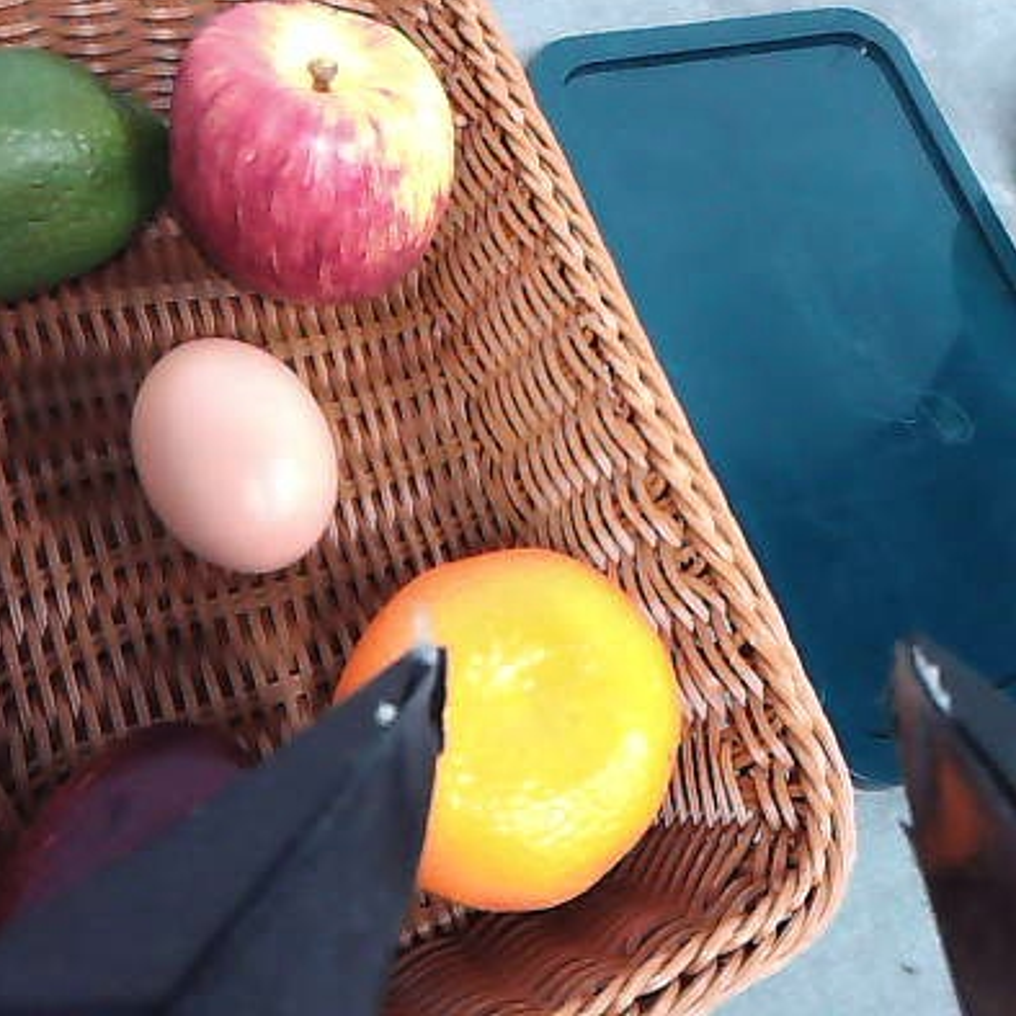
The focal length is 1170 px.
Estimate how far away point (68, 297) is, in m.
0.31
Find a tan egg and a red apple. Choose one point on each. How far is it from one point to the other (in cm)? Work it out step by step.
Tan egg: at (230, 437), depth ≈ 27.2 cm
Red apple: at (313, 119), depth ≈ 28.1 cm
Difference across the image ≈ 7.7 cm
Depth difference = 28.1 - 27.2 = 0.9 cm
Distance = sqrt(difference across the image^2 + depth difference^2) = sqrt(7.7^2 + 0.9^2) = 7.8 cm
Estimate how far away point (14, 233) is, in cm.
27.7
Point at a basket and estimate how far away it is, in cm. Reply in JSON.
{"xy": [14, 617], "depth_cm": 27.5}
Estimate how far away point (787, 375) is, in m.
0.39
